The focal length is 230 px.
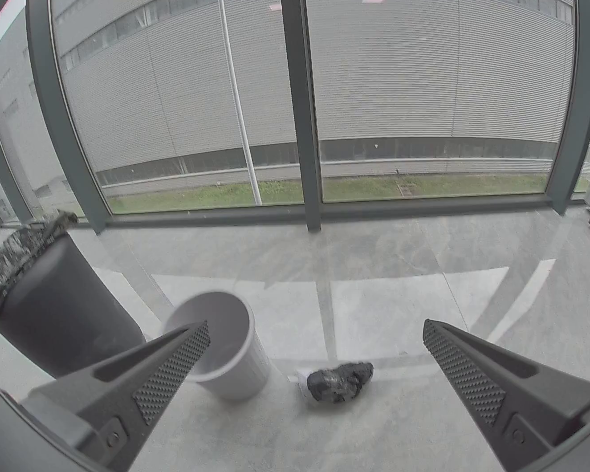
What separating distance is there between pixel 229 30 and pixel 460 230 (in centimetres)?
134.3

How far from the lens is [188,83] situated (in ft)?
2.776

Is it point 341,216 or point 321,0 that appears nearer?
point 321,0

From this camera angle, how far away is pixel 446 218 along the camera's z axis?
39.60 inches

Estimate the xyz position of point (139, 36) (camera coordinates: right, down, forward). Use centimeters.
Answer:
(-73.5, -87.1, 69.4)

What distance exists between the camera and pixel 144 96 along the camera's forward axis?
2.908 feet

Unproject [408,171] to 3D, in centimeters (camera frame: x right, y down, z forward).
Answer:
(54.2, -30.2, 99.6)

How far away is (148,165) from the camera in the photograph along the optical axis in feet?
3.718

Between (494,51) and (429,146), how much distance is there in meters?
0.533

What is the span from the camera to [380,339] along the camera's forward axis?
63.5cm

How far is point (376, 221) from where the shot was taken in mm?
1079

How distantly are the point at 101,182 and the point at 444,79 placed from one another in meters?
2.004

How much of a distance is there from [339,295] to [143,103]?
1.251 metres

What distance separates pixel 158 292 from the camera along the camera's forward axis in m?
0.890

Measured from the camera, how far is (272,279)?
2.921 ft

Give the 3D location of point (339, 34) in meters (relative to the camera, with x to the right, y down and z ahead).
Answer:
(0.157, -0.750, 0.657)

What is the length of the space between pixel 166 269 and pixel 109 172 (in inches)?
31.74

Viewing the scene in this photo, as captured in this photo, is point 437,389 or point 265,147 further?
point 265,147

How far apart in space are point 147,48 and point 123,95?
0.933ft

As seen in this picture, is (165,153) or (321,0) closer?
(321,0)

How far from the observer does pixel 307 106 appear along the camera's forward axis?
2.460 ft
